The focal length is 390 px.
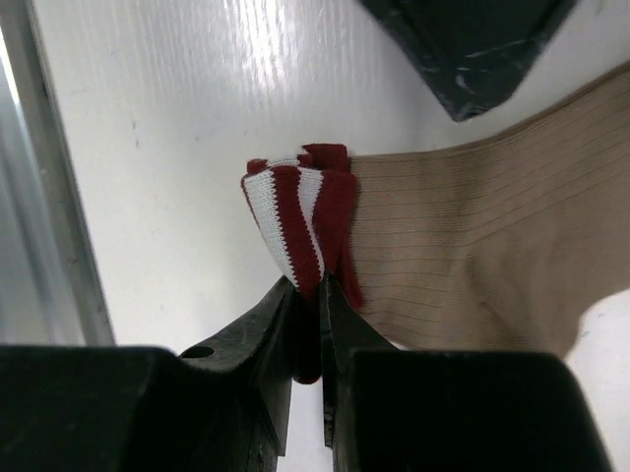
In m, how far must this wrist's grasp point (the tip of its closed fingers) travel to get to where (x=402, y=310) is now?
0.047

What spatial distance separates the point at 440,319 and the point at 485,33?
0.127 metres

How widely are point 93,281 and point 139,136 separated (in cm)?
7.6

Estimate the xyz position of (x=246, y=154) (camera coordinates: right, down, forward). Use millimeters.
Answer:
(-32, -33, 162)

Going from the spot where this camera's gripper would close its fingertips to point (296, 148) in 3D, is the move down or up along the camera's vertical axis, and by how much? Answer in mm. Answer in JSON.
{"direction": "up", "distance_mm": 53}

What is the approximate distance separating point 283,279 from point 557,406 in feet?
0.356

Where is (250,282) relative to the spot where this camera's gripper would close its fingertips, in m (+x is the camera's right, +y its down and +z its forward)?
(-0.027, 0.004, 0.026)

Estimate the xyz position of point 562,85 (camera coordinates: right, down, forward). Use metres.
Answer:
(0.088, -0.055, 0.141)

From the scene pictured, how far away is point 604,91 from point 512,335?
0.332 ft

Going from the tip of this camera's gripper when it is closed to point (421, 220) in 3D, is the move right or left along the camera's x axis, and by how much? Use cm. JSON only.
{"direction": "right", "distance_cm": 4.6}

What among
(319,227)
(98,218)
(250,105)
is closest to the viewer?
(319,227)

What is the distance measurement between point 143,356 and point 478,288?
0.497 feet

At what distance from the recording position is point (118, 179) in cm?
17.2

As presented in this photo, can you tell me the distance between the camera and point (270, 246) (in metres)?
0.126

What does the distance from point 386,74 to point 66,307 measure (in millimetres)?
185

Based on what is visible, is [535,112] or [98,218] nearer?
[535,112]

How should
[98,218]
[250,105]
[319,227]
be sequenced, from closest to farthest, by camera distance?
[319,227] → [250,105] → [98,218]

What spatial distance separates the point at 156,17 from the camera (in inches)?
6.04

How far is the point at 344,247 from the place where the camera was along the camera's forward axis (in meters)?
0.157

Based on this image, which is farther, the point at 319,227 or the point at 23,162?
the point at 23,162

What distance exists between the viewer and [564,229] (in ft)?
0.503

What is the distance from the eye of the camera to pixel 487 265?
159 millimetres

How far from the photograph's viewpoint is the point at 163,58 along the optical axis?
0.157 metres

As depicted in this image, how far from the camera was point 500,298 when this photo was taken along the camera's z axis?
16.2 cm

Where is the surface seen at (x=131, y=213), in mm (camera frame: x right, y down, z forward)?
(-87, -9, 175)

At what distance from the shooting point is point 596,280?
156mm
